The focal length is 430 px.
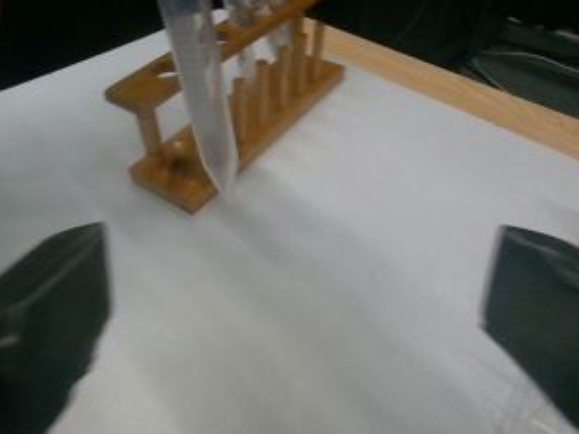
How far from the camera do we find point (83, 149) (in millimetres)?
367

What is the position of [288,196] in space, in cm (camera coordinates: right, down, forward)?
(-0.2, -1.6, 33.1)

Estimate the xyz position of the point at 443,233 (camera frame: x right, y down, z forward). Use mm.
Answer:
(107, 12, 310)

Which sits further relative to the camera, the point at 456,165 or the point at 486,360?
the point at 456,165

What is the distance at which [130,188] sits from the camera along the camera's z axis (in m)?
0.334

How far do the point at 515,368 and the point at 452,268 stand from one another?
69 millimetres

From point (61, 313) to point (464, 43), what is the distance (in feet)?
5.904

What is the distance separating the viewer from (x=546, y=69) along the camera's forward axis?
1.724m

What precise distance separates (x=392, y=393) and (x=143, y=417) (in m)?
0.131

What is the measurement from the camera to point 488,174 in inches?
13.90

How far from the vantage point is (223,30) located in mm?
337

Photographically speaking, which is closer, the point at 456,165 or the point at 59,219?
the point at 59,219

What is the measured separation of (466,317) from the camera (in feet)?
0.865

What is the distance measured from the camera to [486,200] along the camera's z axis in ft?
1.093

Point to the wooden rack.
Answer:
(237,112)

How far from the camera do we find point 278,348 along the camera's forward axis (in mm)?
245

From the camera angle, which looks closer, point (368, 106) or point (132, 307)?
point (132, 307)

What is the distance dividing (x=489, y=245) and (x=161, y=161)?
0.808 ft
